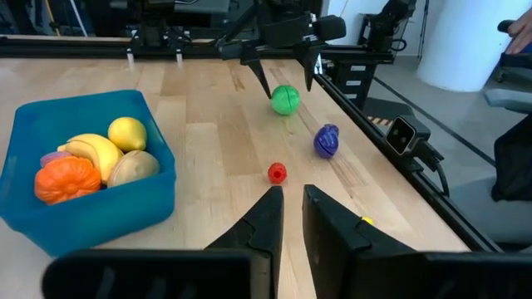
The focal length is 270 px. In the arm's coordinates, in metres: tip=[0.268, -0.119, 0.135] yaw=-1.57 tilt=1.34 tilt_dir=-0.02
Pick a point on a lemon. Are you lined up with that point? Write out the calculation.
Lemon: pixel (127, 134)
Spot straight below the gripper: below the picture
Offset right in the picture ≈ -0.168 m
Offset up in the picture ≈ 0.192 m
Picture right, in the arm's axes = (cos(yaw), sin(yaw)) = (cos(-1.57), sin(-1.57)) = (0.001, -1.000)
Picture up, in the arm's axes = (-sin(yaw), cos(yaw)) = (1.000, 0.001)
Move = offset right · picture right + offset up · picture up = -0.168 · (0.001, -1.000) + 0.192 · (1.000, 0.001) = (0.192, 0.168) m
Target = tip + move = (0.268, -0.119) + (0.192, 0.168) = (0.460, 0.049) m
Distance to move = √(0.192² + 0.168²) = 0.255 m
Lined up (within 0.02 m)? 0.255 ≥ 0.02, so no
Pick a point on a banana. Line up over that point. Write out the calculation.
Banana: pixel (92, 154)
Spot straight below the gripper: below the picture
Offset right in the picture ≈ -0.191 m
Offset up in the picture ≈ 0.158 m
Picture right, in the arm's axes = (cos(yaw), sin(yaw)) = (cos(-1.57), sin(-1.57)) = (0.001, -1.000)
Picture up, in the arm's axes = (-sin(yaw), cos(yaw)) = (1.000, 0.001)
Move = offset right · picture right + offset up · picture up = -0.191 · (0.001, -1.000) + 0.158 · (1.000, 0.001) = (0.158, 0.191) m
Target = tip + move = (0.268, -0.119) + (0.158, 0.191) = (0.426, 0.072) m
Distance to move = √(0.158² + 0.191²) = 0.248 m
Lined up to begin with (within 0.02 m)? 0.248 ≥ 0.02, so no
